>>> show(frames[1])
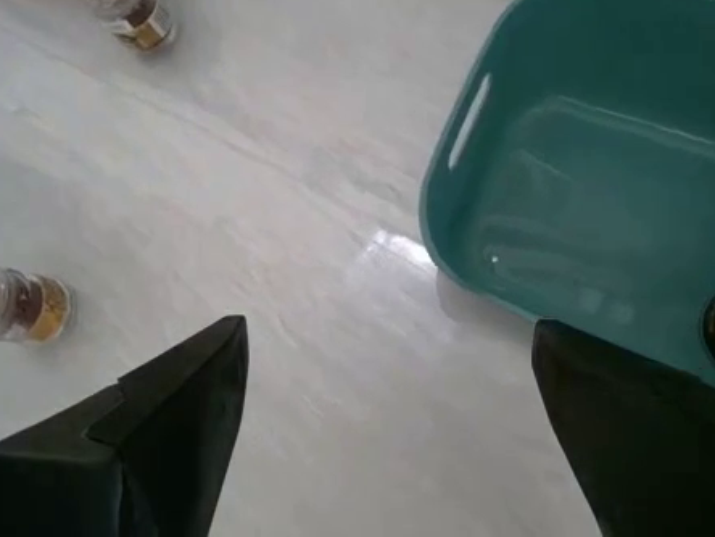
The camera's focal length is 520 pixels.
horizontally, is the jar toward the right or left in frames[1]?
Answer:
left
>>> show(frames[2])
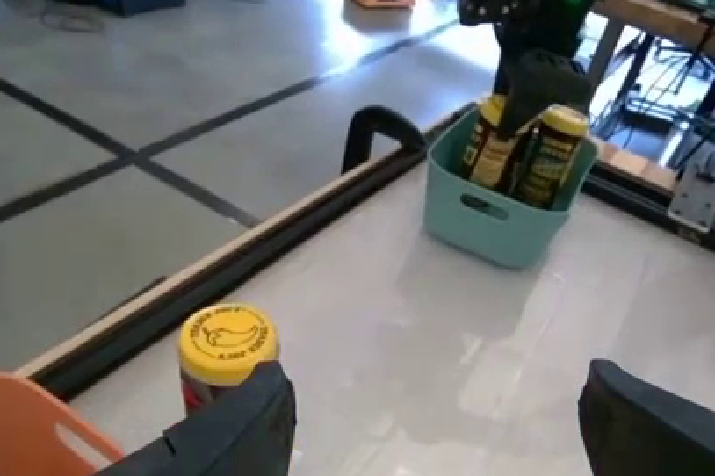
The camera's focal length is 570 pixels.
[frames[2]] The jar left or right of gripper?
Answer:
left
